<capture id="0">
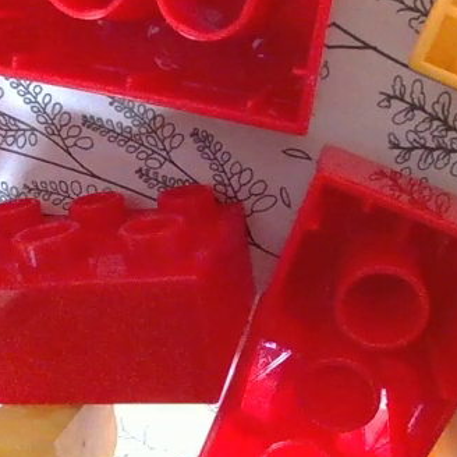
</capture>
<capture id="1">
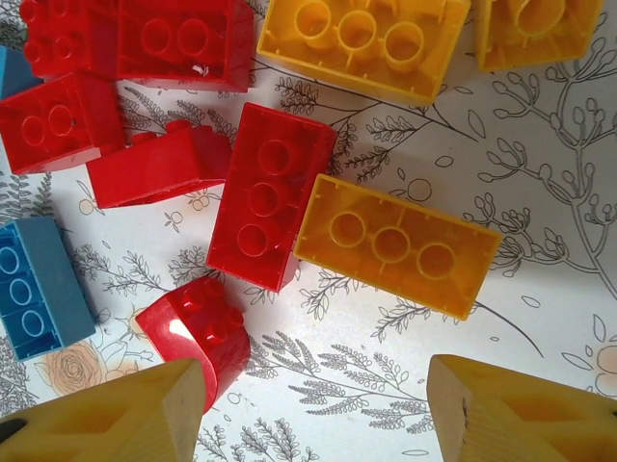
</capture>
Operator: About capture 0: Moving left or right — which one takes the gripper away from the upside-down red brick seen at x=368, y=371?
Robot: left
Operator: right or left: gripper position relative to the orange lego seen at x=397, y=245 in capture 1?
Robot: left
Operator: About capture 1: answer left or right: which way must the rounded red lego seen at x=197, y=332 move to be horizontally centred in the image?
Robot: right
